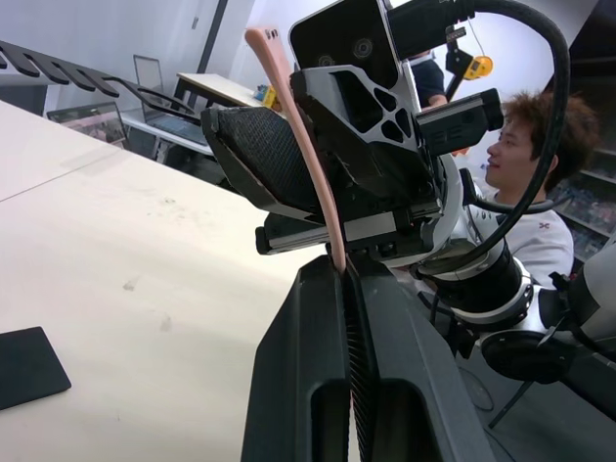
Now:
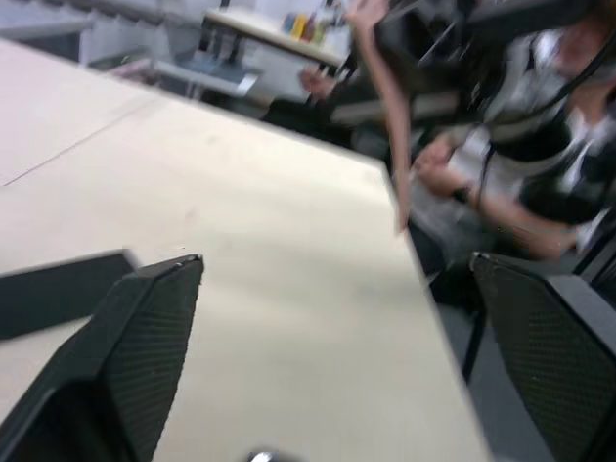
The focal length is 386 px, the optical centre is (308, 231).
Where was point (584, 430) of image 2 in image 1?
on the gripper
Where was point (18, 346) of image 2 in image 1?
out of view
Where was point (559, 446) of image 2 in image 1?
on the gripper
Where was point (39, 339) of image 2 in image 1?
out of view
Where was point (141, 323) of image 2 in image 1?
on the gripper
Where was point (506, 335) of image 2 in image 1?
on the gripper
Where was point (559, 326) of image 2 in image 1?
on the gripper
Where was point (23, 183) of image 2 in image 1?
out of view
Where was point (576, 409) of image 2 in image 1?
on the gripper
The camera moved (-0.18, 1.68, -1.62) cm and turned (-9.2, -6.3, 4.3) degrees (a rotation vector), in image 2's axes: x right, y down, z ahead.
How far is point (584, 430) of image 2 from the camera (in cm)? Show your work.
Same point in image 1: it moves with the camera, so can't triangulate
Depth ≈ 6.2 cm
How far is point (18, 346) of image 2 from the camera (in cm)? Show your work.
Same point in image 1: out of view, so can't triangulate
Depth ≈ 20.2 cm
